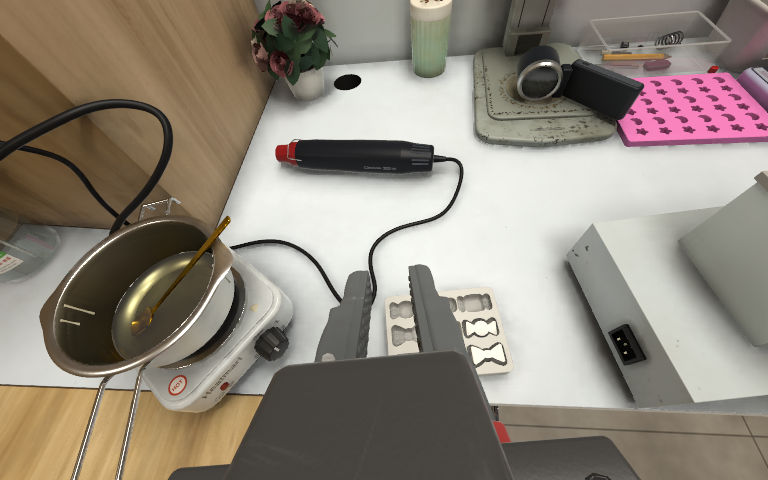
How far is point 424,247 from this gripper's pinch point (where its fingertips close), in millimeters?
227

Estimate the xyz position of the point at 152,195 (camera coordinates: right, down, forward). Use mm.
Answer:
(-277, -53, 363)

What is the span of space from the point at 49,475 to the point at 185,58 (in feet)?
1.55

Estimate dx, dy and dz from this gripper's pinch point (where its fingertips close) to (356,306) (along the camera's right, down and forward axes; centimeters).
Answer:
(-1.5, 0.5, -3.9)

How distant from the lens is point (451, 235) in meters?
0.39

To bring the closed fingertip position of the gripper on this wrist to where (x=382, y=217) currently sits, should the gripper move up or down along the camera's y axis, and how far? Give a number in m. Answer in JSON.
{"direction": "up", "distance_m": 0.054}

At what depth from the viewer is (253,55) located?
1.636 ft

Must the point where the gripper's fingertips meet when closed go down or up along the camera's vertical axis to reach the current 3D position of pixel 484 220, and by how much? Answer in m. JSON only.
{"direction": "up", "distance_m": 0.049}

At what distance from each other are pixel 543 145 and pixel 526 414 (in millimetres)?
830

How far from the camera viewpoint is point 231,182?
18.81 inches

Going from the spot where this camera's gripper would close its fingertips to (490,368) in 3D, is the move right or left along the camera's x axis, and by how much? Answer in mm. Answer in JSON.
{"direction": "right", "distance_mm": 99}

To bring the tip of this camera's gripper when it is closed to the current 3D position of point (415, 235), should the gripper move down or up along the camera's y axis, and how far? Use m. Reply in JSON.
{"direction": "up", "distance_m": 0.029}

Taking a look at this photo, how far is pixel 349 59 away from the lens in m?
0.63

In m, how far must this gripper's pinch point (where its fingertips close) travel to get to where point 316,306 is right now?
0.22

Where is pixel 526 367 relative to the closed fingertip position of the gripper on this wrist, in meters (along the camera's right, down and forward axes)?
(0.139, 0.105, 0.137)

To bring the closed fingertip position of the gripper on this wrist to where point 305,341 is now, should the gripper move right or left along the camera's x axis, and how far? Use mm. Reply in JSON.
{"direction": "left", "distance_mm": 91}

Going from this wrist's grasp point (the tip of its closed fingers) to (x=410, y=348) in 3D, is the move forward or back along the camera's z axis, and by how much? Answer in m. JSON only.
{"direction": "forward", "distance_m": 0.142}

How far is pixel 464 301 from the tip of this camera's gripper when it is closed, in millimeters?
198

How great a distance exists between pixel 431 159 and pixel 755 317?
0.33 meters

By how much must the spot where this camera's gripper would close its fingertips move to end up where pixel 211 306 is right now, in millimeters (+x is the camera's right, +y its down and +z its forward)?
(-145, 32, 82)
